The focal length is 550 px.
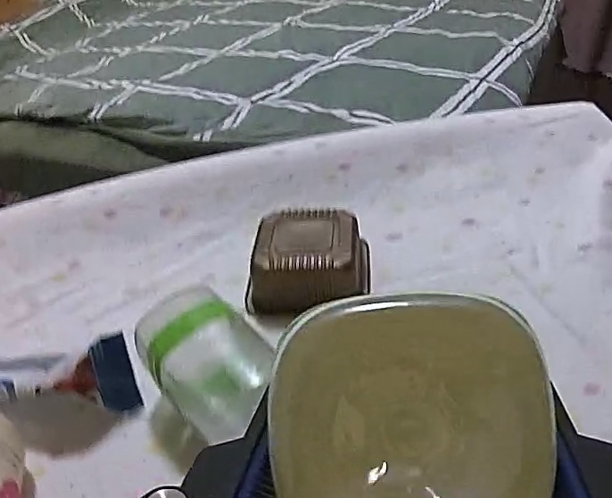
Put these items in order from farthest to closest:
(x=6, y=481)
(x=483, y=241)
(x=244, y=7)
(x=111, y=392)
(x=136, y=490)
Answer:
(x=244, y=7) → (x=483, y=241) → (x=111, y=392) → (x=136, y=490) → (x=6, y=481)

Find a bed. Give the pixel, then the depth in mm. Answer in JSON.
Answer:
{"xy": [247, 51], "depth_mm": 1309}

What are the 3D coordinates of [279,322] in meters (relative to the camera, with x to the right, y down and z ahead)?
(-0.015, 0.039, 0.295)

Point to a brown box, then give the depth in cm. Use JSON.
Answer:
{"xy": [310, 261], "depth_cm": 29.0}

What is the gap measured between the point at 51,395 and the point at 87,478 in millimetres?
59

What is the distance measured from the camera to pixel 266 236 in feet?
1.01

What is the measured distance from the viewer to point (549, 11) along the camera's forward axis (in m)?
1.60

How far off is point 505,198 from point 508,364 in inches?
11.58

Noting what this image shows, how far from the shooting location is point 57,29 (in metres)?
1.77

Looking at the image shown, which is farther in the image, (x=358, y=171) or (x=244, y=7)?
(x=244, y=7)

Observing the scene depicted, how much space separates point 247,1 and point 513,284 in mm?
1832

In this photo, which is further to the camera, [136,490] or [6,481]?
[136,490]

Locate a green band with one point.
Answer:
(192, 324)

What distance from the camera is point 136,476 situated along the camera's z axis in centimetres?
22.7

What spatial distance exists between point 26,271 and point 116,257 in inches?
2.72

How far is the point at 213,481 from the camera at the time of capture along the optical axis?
84mm

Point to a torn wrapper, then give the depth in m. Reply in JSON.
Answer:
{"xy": [51, 381], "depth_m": 0.242}

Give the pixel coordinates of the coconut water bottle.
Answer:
(412, 435)

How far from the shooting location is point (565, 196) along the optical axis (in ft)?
1.16

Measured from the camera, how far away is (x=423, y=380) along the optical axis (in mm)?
91

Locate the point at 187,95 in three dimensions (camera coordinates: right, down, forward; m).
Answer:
(-0.248, -0.309, 1.077)

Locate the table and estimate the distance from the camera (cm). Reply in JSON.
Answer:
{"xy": [586, 247], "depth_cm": 31.2}

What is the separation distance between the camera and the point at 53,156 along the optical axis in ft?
3.54
